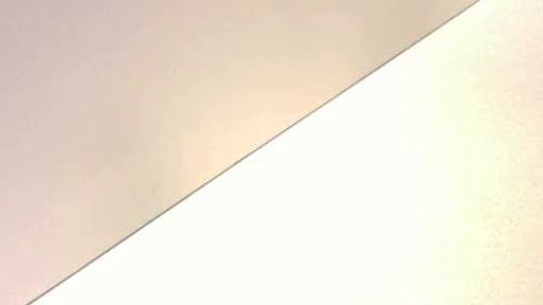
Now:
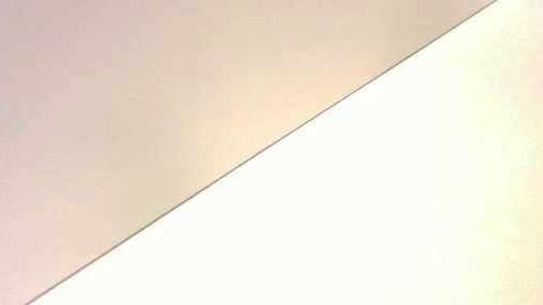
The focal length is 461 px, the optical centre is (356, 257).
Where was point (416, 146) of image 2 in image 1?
[396, 148]
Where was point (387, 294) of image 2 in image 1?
[372, 295]
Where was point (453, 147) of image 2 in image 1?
[433, 149]
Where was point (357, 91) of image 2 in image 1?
[338, 93]
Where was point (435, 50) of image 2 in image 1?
[416, 51]
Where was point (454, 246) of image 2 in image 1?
[432, 248]
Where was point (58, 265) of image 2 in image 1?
[39, 270]
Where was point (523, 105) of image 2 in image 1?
[502, 106]
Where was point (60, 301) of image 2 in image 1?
out of view
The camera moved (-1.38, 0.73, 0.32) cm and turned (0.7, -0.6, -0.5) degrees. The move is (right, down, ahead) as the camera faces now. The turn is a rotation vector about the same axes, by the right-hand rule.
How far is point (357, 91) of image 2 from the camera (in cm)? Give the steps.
Match in image 1: (338, 93)
Lens distortion: small
Corrected for the turn = (338, 93) rotated by (-0.7, 0.6, 0.5) degrees = (344, 99)
Shift in x = 344 − 357 = -13 px
Pixels from centre = 344 − 356 = -12 px
Depth = (focal length × move right − pixels from centre × move ahead) ÷ shift = (461 × (-1.38) − (-12) × 0.32) ÷ (-13) = (-636.18 − (-3.84)) ÷ (-13) = -632.34 ÷ (-13) = 48.6 cm
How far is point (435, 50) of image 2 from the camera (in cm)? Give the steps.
Match in image 1: (416, 51)
Lens distortion: small
Corrected for the turn = (416, 51) rotated by (-0.7, 0.6, 0.5) degrees = (422, 58)
Shift in x = 422 − 435 = -13 px
Pixels from centre = 422 − 356 = 66 px
Depth = (focal length × move right − pixels from centre × move ahead) ÷ shift = (461 × (-1.38) − 66 × 0.32) ÷ (-13) = (-636.18 − 21.12) ÷ (-13) = -657.3 ÷ (-13) = 50.6 cm
